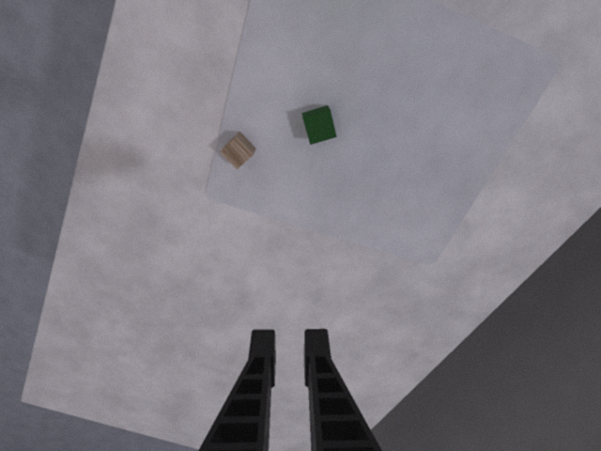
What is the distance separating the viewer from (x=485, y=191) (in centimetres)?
41.3

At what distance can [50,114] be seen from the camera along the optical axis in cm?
109.0

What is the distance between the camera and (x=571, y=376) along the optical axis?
500 millimetres

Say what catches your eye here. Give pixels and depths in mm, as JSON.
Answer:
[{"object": "block", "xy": [319, 124], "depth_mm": 341}]

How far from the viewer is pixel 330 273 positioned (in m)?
0.47

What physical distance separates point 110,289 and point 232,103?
0.32m

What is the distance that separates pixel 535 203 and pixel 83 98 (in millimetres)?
1244

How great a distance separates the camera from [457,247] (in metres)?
0.45

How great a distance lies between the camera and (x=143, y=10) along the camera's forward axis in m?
0.32

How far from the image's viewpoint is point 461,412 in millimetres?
638

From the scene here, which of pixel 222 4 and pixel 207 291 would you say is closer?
pixel 222 4

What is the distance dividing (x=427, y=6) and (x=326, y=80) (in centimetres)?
11.5

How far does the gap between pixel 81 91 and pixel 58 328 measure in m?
0.87

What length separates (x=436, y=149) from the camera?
38.5 centimetres

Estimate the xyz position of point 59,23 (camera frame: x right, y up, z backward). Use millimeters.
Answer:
(-702, 587, -975)

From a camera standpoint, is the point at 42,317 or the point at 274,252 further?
the point at 42,317

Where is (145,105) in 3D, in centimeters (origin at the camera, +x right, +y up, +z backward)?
(-16.7, 12.9, -36.0)

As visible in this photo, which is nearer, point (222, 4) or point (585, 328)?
point (222, 4)
